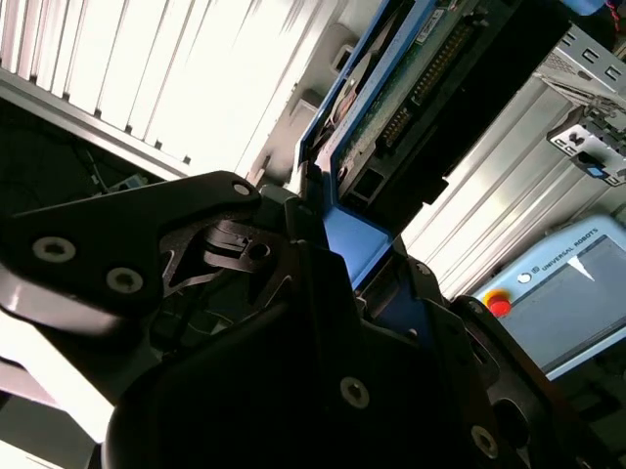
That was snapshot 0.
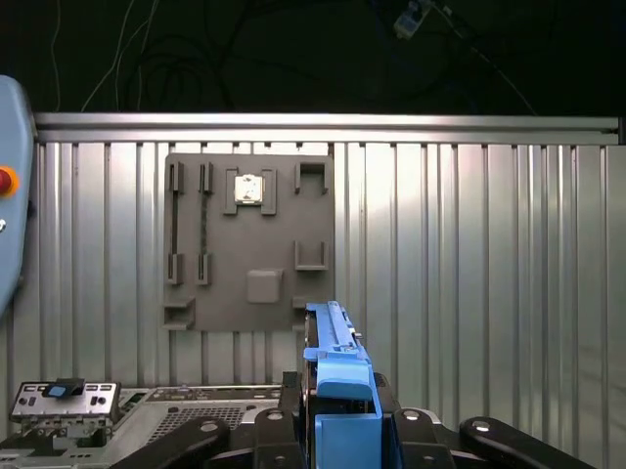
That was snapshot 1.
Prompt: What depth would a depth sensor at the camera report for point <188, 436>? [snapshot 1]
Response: I'd estimate 100 millimeters.

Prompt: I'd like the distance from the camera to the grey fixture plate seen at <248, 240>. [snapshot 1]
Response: It's about 473 millimeters away.

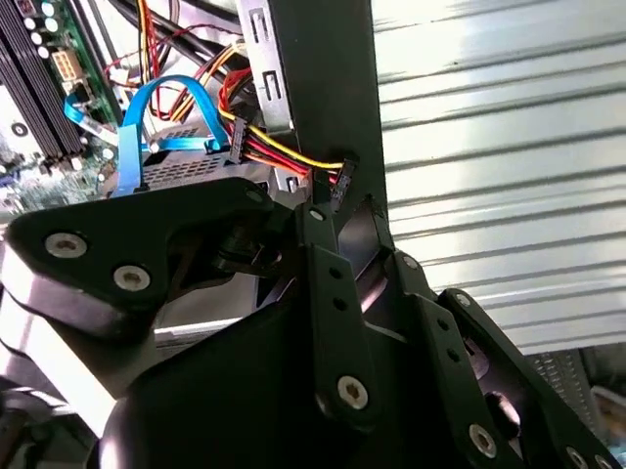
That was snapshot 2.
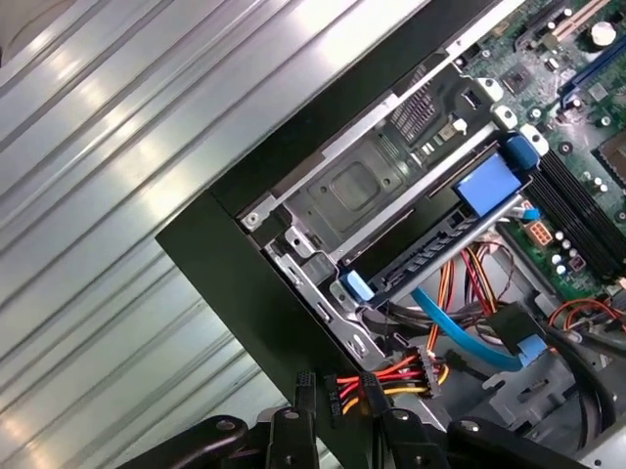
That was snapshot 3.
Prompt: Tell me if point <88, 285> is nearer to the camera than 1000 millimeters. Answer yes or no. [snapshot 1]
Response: yes

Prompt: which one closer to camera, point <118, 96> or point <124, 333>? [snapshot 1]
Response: Point <124, 333>, by the look of it.

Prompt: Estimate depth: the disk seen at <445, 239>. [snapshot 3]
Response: The camera is 203 millimeters from the disk seen at <445, 239>.

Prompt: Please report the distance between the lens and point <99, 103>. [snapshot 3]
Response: Roughly 361 millimeters.

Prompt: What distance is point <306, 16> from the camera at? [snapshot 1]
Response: 1309 millimeters.

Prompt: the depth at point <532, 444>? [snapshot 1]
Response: About 100 millimeters from the camera.

